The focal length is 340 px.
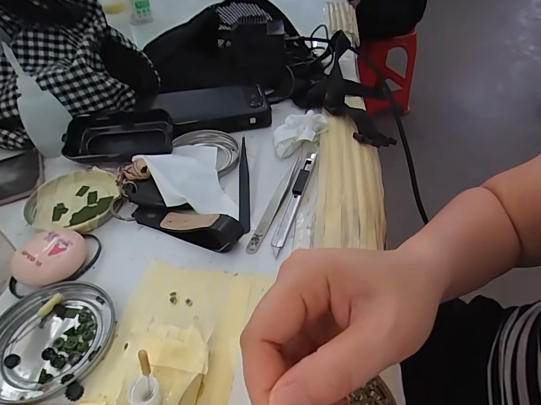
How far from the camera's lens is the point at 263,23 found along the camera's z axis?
0.47m

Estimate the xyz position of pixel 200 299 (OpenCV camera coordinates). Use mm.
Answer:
(-52, 73, 258)

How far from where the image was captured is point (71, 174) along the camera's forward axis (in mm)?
352

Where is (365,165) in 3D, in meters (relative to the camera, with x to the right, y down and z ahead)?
(0.102, -0.040, 0.359)

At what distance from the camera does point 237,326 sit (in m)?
0.24

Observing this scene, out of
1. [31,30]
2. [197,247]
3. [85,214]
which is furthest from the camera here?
[31,30]

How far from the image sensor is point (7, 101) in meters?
0.38

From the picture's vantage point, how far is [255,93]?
1.403 feet

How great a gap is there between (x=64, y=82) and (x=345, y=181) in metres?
0.31

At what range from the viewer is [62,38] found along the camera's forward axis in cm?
40.1

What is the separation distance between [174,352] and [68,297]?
11.6 cm

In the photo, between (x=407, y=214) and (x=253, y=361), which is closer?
(x=253, y=361)

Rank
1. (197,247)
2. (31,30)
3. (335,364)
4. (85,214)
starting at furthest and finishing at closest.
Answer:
(31,30) > (85,214) > (197,247) > (335,364)

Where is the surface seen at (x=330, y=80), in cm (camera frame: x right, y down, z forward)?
(8.3, -16.7, 46.0)

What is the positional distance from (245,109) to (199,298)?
23.2 centimetres

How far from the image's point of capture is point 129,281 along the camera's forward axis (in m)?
0.27

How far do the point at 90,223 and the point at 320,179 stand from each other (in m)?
0.21

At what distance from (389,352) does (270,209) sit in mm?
189

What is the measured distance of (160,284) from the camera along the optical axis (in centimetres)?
26.8

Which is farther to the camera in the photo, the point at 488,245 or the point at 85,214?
the point at 85,214

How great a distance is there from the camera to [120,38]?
41.7cm

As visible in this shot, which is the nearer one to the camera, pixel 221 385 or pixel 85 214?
pixel 221 385

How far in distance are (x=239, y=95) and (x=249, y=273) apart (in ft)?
0.80
